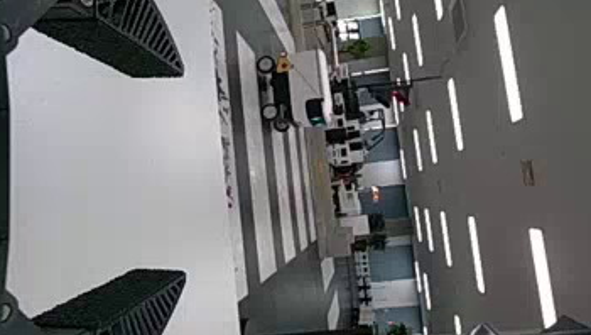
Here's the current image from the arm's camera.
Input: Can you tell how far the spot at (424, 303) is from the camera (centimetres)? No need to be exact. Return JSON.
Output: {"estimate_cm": 1026}
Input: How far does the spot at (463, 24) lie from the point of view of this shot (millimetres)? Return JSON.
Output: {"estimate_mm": 5151}
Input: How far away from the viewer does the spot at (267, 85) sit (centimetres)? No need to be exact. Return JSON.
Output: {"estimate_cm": 428}
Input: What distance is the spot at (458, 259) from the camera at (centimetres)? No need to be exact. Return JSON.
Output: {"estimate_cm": 722}
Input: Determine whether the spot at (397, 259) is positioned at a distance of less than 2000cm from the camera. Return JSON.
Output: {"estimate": true}
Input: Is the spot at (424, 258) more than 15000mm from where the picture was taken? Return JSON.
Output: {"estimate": false}
